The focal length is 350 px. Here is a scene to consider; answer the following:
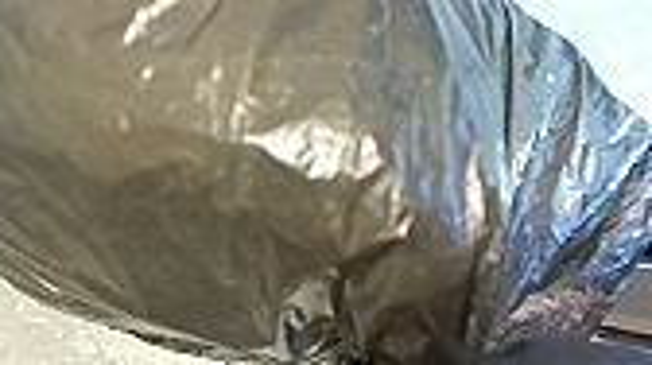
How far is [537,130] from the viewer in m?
0.12

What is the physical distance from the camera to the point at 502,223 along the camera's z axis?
4.41 inches

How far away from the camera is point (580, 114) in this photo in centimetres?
12.9

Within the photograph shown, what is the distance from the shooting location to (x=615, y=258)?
140 millimetres

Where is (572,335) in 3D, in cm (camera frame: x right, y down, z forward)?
(10.1, 6.3, 14.4)

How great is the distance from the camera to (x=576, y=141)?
12.7cm

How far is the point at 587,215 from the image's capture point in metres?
0.13

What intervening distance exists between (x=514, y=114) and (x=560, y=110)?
0.91 inches

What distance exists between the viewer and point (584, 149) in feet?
0.42

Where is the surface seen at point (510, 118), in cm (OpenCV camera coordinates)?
(6.1, -2.1, 11.7)

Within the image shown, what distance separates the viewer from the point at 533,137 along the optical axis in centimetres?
11.9

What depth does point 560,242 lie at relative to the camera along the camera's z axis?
4.91 inches

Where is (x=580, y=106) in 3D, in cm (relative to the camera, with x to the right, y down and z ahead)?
(9.4, -2.8, 13.0)
